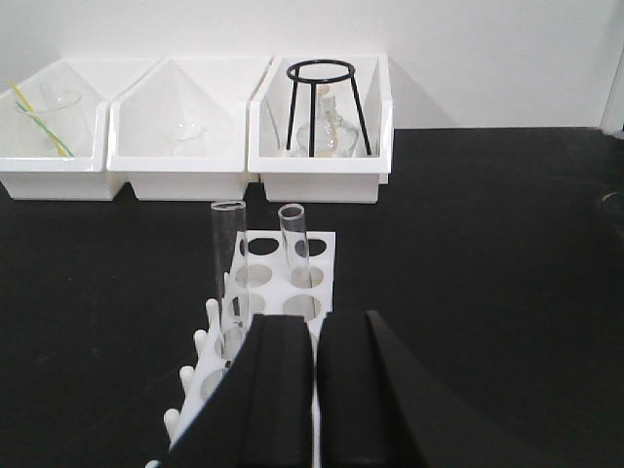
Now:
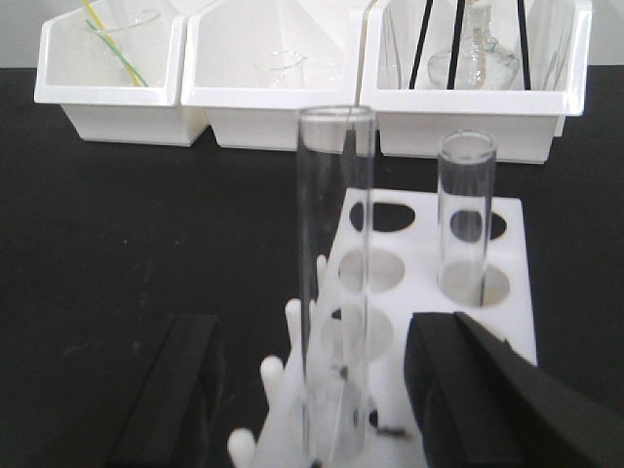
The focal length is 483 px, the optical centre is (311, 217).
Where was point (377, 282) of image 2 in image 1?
[256, 281]
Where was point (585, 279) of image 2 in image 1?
[394, 277]
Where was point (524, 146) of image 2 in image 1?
[361, 193]
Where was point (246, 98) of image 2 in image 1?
[160, 165]
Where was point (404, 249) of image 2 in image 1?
[271, 262]
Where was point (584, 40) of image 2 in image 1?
[389, 125]
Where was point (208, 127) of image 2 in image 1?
[126, 183]
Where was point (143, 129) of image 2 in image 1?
[71, 189]
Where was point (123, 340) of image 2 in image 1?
[83, 349]
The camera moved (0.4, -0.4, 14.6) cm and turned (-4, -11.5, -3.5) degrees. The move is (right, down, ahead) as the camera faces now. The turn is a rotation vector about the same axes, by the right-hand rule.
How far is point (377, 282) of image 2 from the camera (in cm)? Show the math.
In image 1: (256, 281)
Lens distortion: small
Without the rotation = (256, 281) rotated by (4, 11.5, 3.5) degrees = (351, 246)
Parallax in y = 246 - 282 = -36 px
Pixels from centre = 246 - 217 = 29 px
Depth = (focal length * move down - pixels from centre * move ahead) / parallax = (483 * (-0.4) - 29 * 14.6) / (-36) = (-193.2 - 423.4) / (-36) = -616.6 / (-36) = 17.1 cm
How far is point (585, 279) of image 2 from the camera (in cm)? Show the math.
In image 1: (394, 277)
Lens distortion: small
Without the rotation = (394, 277) rotated by (4, 11.5, 3.5) degrees = (495, 254)
Parallax in x = 495 - 585 = -90 px
Pixels from centre = 495 - 311 = 184 px
Depth = (focal length * move right - pixels from centre * move ahead) / parallax = (483 * 0.4 - 184 * 14.6) / (-90) = (193.2 - 2686.4) / (-90) = -2493.2 / (-90) = 27.7 cm
